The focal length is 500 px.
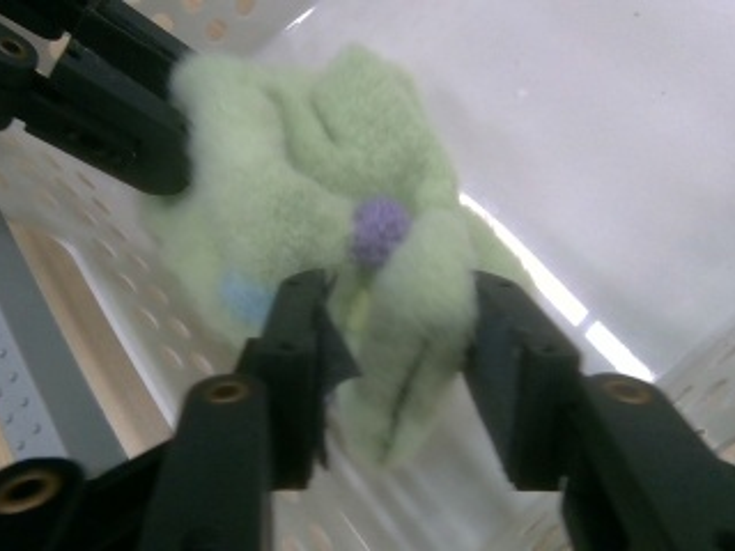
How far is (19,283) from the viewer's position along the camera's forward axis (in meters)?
0.110

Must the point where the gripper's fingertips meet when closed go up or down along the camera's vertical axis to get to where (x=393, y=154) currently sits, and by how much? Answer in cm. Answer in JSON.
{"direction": "up", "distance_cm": 3.5}

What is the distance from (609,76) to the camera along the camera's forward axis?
17.1 centimetres

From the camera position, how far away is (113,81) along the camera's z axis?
0.313ft

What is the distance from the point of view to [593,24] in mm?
178

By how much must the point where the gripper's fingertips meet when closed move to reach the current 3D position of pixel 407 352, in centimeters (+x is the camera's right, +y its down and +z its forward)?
(0.3, 0.8, -1.9)

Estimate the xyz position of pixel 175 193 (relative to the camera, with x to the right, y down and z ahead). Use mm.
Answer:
(-47, -20, 121)

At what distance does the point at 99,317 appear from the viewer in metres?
0.190

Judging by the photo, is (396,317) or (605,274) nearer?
(396,317)

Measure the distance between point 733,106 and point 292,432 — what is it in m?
0.170

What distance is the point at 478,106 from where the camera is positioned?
0.590 ft

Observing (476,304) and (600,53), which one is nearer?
(476,304)

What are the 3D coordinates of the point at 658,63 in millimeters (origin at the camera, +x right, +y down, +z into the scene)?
(96, -71, 169)

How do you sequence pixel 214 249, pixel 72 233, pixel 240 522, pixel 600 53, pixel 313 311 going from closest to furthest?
pixel 240 522 < pixel 313 311 < pixel 214 249 < pixel 72 233 < pixel 600 53

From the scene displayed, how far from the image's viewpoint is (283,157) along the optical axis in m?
0.111

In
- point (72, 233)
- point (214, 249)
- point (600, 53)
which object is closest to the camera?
point (214, 249)

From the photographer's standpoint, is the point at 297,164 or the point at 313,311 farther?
the point at 297,164

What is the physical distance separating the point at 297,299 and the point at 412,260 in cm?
2.4

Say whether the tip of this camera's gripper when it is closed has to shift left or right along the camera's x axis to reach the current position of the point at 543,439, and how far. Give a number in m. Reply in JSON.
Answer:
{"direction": "right", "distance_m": 0.021}

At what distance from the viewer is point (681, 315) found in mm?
145

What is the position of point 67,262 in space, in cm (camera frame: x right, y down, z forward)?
(-12.5, -0.5, 20.2)

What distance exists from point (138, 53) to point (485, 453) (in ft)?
0.460

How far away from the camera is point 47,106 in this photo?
10.4cm

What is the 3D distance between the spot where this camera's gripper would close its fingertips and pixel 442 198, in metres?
0.029

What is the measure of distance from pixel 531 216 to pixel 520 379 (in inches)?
4.02

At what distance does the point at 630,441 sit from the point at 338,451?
110mm

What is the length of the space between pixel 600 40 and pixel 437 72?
0.056m
